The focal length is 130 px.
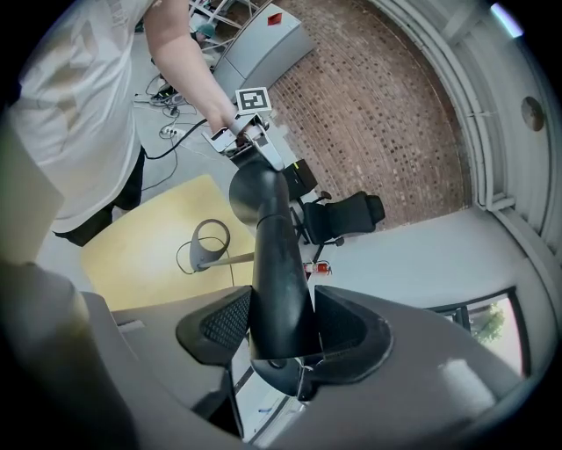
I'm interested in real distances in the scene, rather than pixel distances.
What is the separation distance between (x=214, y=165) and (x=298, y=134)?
1.220 m

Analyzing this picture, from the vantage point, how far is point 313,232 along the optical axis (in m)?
1.456

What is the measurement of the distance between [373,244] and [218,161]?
7.652ft

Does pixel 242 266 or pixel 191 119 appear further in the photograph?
pixel 191 119

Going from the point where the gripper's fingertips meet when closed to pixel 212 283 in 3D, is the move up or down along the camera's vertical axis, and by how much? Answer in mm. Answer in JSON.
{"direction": "down", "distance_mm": 180}

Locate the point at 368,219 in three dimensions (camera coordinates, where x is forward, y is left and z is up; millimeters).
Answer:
(1433, -1037, 39)

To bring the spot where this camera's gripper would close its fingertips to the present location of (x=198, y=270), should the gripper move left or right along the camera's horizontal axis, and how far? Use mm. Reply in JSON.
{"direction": "left", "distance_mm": 297}

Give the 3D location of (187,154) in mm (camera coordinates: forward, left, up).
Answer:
(1162, 1026, 740)

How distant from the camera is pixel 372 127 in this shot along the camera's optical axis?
3.843 feet

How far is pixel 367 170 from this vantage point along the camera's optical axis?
1.470 m

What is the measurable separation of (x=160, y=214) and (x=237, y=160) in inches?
14.04

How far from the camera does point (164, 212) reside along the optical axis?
386mm

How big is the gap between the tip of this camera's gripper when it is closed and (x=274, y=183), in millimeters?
185

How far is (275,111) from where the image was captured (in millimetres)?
1634

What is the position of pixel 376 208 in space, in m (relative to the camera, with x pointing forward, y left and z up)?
(1.383, -1.121, 0.165)

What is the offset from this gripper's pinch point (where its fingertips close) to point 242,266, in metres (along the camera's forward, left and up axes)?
(0.445, 0.166, -0.141)

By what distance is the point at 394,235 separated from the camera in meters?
1.530

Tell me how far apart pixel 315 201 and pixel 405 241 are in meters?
1.299

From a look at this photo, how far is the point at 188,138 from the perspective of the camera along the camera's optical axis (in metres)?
1.190

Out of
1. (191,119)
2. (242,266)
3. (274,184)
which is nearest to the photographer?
(274,184)

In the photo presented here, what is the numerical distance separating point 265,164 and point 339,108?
1756 mm

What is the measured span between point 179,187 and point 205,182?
11.3 cm

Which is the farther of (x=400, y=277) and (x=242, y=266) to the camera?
(x=400, y=277)

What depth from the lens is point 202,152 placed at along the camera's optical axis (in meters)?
1.291

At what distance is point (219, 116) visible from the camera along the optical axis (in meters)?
0.220

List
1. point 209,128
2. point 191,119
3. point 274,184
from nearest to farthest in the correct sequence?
1. point 274,184
2. point 191,119
3. point 209,128

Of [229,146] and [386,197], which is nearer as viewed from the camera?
[229,146]
